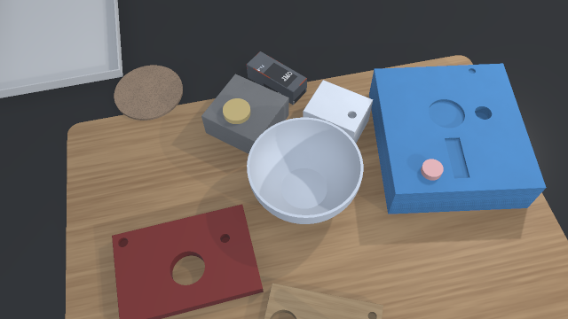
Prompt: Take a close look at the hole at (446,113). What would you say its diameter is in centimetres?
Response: 4.5

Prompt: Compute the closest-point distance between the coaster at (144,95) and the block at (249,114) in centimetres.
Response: 6.2

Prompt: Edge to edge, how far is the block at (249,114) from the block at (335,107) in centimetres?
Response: 2.9

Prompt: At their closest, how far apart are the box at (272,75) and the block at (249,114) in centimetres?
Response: 1.7

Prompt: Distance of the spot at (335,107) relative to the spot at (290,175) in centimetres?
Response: 10.4

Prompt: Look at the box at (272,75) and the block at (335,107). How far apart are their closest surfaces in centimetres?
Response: 2.7

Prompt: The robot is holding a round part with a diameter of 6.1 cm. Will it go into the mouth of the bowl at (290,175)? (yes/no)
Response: Yes.

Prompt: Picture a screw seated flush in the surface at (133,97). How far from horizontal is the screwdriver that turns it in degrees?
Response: 90

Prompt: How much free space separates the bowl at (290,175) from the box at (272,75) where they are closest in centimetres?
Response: 6.9

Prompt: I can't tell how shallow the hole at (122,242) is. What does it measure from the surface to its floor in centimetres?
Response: 0.7

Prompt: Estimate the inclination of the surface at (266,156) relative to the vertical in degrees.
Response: 31

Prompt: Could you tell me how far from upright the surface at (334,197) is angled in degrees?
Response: 52

